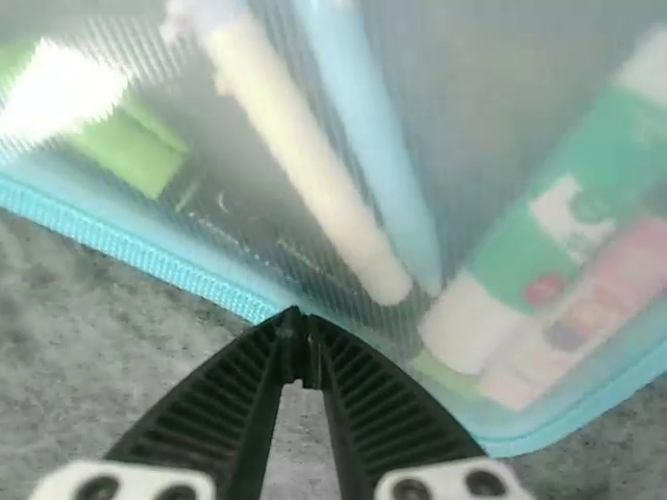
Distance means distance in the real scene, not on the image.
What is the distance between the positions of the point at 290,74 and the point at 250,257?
4.7 centimetres

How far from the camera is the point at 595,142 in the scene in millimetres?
114

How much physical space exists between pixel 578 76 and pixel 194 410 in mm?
110

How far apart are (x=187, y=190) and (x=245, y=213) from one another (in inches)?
0.59

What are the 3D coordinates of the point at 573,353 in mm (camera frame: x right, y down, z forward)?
(66, 30, 135)

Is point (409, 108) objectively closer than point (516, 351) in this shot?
Yes

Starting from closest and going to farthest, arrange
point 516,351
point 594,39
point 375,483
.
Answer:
1. point 375,483
2. point 594,39
3. point 516,351

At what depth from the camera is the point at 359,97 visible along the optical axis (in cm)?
10.8

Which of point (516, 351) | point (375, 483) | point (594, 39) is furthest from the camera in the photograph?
point (516, 351)

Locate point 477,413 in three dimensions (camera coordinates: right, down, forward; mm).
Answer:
(40, 49, 141)

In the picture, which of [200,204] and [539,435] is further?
[539,435]

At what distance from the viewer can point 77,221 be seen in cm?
11.5

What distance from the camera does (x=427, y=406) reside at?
9.2 centimetres

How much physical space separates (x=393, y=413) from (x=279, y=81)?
2.95 inches

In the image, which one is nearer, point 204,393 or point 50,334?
point 204,393

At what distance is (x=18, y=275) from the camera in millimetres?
130

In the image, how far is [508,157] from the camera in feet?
0.374

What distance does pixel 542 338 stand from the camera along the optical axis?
13.3 centimetres

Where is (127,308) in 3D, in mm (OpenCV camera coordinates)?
(-61, 17, 134)

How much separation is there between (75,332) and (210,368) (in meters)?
0.061

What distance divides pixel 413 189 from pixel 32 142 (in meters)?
0.091

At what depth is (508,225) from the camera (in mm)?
120

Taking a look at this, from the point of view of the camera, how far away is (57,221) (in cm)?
11.5
